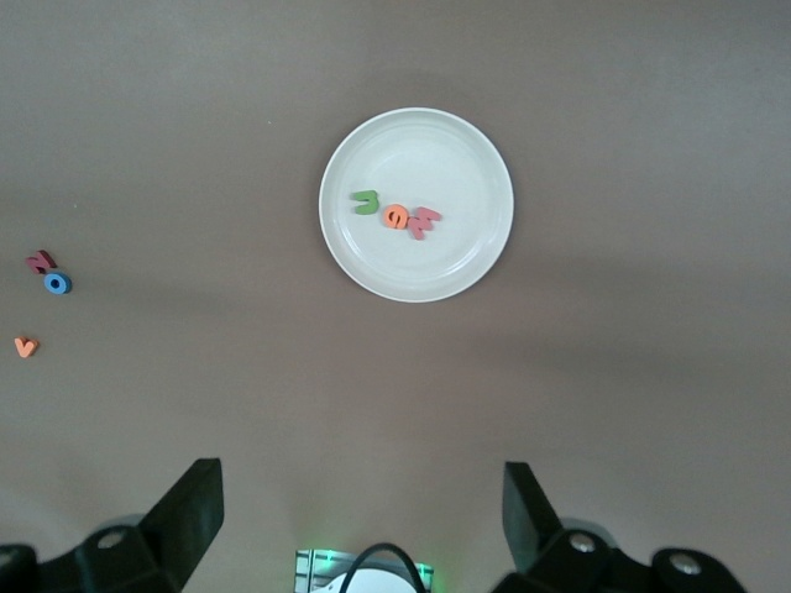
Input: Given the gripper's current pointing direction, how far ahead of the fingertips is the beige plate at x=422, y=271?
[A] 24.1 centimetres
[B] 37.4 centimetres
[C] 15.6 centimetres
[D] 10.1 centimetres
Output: [B]
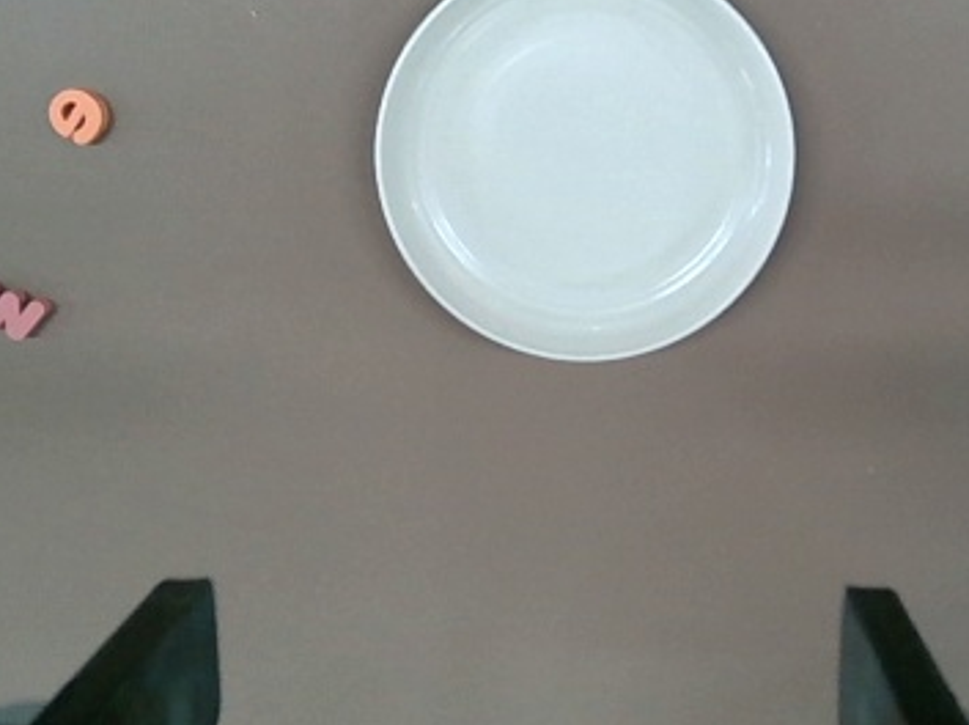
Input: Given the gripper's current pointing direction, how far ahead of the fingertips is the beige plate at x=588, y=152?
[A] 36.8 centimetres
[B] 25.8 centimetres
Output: [A]
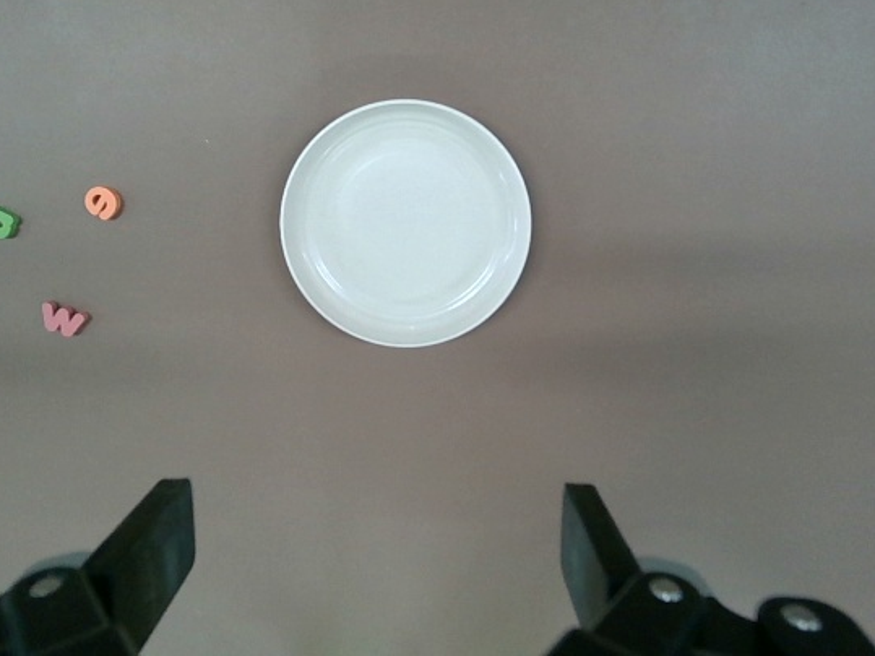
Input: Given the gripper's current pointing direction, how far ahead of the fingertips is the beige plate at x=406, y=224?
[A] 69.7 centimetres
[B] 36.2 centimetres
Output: [B]
